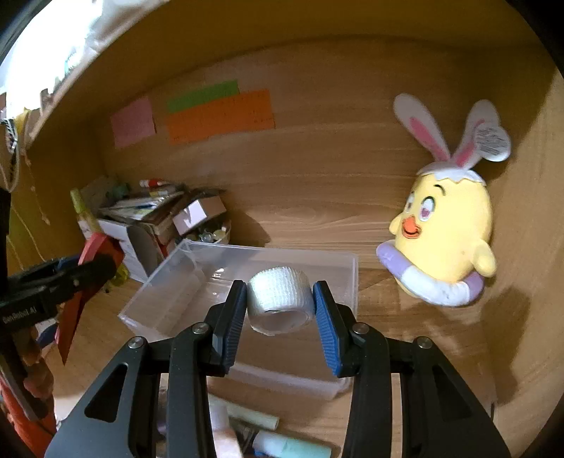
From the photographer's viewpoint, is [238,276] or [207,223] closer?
[238,276]

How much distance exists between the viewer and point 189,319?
0.288 meters

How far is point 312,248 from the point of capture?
1.348ft

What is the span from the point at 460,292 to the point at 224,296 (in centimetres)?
32.1

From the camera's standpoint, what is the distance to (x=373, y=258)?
345 millimetres

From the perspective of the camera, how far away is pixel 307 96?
0.875 ft

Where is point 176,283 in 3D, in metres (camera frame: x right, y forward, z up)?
(-0.153, 0.298, -0.073)

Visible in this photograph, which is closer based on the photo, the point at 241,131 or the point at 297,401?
the point at 297,401

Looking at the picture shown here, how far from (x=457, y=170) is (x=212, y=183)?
38.9cm

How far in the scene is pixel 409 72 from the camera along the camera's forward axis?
0.200m

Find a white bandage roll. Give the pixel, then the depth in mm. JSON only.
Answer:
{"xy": [281, 298], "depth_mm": 105}

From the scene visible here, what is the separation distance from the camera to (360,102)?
0.252 meters

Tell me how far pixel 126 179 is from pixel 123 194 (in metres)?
0.043

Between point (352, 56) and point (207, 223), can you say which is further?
point (207, 223)

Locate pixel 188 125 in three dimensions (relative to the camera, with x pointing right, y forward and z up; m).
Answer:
(-0.159, 0.330, 0.194)

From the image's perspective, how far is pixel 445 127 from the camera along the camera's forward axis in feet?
0.734

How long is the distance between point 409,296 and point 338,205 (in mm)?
187

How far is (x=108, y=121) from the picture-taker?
34.5cm
